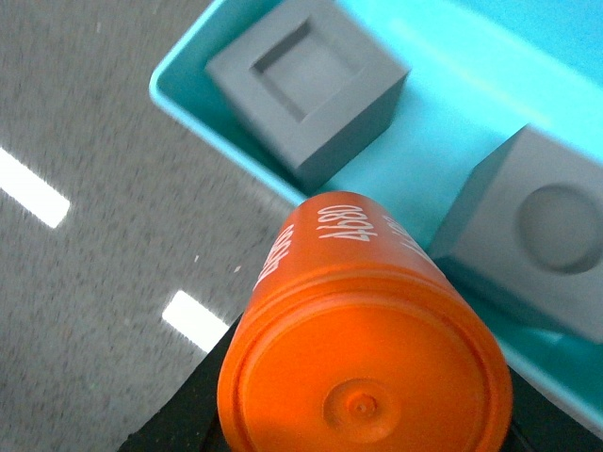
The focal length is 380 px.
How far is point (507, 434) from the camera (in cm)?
6.3
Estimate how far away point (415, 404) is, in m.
0.058
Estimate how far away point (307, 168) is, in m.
0.233
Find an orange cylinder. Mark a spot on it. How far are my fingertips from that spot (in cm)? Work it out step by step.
Where the fingertips would meet: pixel (331, 314), depth: about 10.0 cm
Orange cylinder: pixel (367, 377), depth: about 5.8 cm
Ahead = object depth - fingertip depth = 5.8 - 10.0 = -4.2 cm
Right of the fingertips: about 0.2 cm
Down from the fingertips: about 0.0 cm
Distance = sqrt(ahead^2 + right^2 + down^2) = sqrt((-4.2)^2 + 0.2^2 + 0.0^2) = 4.2 cm
